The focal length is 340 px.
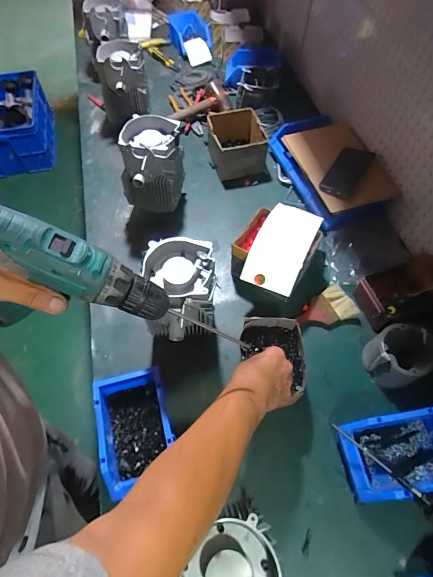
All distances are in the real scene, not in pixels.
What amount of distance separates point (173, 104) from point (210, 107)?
0.131 metres

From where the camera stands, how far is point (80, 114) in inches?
42.79

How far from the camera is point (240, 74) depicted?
108.9cm

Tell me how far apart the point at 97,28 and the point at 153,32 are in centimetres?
43.9

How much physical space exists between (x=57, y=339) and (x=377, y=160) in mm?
1261

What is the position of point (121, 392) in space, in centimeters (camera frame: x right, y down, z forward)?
(-17.2, 18.7, 62.1)

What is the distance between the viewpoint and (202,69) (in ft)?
3.926

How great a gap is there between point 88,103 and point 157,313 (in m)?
1.056

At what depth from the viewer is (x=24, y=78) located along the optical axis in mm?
2030

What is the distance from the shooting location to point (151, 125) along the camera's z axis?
2.495 ft

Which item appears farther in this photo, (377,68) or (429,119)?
(377,68)

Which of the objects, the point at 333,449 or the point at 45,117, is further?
the point at 45,117

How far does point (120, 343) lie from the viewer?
696 mm

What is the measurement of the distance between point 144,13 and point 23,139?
91.2 cm

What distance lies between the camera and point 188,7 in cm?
129.4

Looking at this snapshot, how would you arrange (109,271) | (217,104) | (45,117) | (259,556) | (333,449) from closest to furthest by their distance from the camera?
(109,271)
(259,556)
(333,449)
(217,104)
(45,117)

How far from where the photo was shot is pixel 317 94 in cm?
103.3

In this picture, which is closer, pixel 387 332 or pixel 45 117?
pixel 387 332

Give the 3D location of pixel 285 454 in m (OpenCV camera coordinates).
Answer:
(0.122, 0.293, 0.607)

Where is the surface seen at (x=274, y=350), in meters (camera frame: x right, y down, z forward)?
(0.088, 0.096, 0.527)

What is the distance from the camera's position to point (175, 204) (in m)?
0.835

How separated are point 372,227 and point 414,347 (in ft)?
1.022

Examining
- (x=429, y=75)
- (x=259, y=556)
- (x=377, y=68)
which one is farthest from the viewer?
(x=377, y=68)
